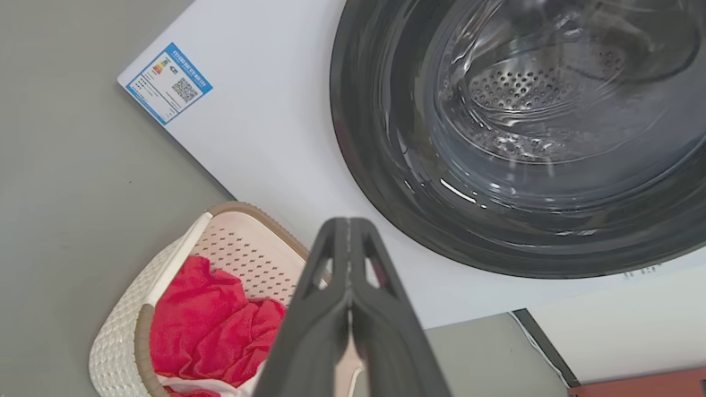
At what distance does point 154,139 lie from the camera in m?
0.648

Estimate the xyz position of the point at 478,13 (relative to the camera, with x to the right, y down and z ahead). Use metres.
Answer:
(0.134, -0.197, 0.467)

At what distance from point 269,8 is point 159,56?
0.587 feet

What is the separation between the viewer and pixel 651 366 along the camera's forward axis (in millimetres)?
1787

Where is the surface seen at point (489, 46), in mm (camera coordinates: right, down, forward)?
(155, -174, 500)

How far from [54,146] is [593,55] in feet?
2.101

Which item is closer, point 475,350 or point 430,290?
point 430,290

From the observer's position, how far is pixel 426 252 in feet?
2.205

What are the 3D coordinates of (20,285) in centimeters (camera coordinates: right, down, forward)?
(-34.3, 9.0, 44.6)

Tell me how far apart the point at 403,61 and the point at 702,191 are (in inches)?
14.60

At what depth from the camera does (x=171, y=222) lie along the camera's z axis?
61.7 centimetres

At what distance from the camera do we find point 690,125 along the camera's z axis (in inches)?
18.69

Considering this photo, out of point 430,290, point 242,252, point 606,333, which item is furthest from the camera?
point 606,333

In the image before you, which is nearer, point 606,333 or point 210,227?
point 210,227

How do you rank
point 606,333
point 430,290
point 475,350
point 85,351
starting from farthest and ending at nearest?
1. point 606,333
2. point 475,350
3. point 430,290
4. point 85,351

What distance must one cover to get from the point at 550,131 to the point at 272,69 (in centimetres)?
35.7

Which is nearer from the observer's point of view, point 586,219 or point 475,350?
point 586,219

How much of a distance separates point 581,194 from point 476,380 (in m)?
0.792

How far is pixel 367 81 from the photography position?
49.2 centimetres

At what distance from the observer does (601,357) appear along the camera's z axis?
71.41 inches

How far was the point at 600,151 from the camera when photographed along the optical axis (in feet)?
1.806

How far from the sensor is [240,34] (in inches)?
20.49

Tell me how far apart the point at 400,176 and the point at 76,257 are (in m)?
0.395
